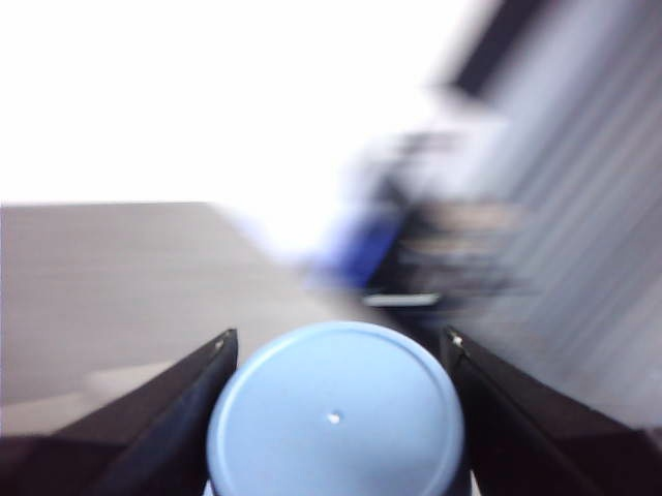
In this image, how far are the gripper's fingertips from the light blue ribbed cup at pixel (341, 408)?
approximately 1.4 in
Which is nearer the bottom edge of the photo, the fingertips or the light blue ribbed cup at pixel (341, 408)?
the light blue ribbed cup at pixel (341, 408)
